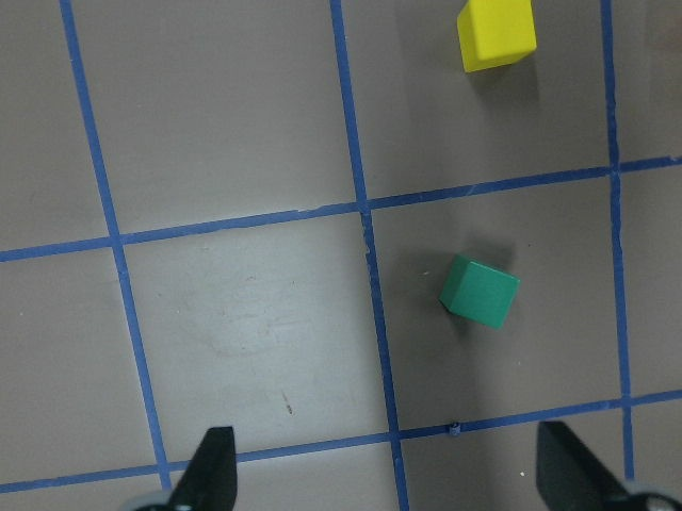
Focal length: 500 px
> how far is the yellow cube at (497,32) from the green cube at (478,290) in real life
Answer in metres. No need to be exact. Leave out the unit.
0.22
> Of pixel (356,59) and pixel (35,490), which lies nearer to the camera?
pixel (356,59)
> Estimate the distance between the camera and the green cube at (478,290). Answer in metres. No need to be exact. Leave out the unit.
0.44
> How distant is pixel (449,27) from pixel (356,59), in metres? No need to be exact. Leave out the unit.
0.09
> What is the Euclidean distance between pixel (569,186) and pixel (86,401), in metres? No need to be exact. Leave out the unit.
0.53
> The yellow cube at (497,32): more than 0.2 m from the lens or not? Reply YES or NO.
YES
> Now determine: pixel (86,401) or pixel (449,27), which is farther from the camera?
pixel (86,401)
